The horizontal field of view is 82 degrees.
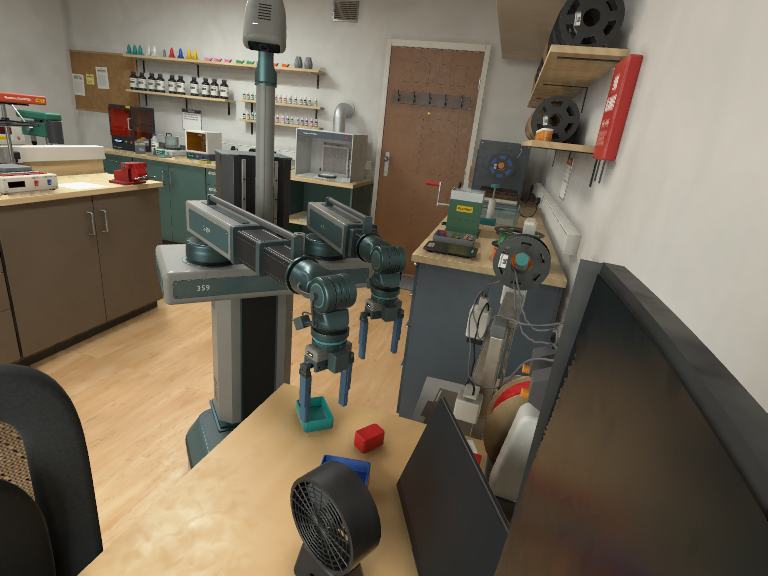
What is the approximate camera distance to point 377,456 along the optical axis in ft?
2.806

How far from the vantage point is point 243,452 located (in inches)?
32.59

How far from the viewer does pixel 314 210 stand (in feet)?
4.359

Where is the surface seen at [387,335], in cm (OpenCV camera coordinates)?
(2.4, 33.1, 306.2)

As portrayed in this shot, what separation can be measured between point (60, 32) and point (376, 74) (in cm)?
343.5

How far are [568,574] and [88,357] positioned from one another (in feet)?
9.196

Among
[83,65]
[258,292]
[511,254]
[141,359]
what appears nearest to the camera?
[511,254]

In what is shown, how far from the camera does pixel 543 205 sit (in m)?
2.716

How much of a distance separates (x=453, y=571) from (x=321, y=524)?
0.178 meters

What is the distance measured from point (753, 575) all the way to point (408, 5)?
14.364 feet

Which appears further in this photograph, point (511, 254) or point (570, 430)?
point (511, 254)

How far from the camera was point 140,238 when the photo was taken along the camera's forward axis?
2743 mm

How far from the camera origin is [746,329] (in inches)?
20.66

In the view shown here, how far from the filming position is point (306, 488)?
0.568 m

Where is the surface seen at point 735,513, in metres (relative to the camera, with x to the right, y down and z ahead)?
(0.082, 0.053, 0.102)

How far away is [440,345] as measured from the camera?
1874 millimetres

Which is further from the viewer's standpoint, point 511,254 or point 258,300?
point 258,300

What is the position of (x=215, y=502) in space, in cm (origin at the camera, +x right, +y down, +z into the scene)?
(-27.5, 35.0, 71.5)

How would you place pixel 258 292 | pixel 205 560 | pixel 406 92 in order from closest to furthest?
pixel 205 560 < pixel 258 292 < pixel 406 92

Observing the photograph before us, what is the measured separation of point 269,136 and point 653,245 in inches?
39.57

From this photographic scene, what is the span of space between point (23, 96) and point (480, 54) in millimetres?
3153

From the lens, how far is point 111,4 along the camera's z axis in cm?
442.1

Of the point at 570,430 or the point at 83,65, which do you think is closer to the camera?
the point at 570,430
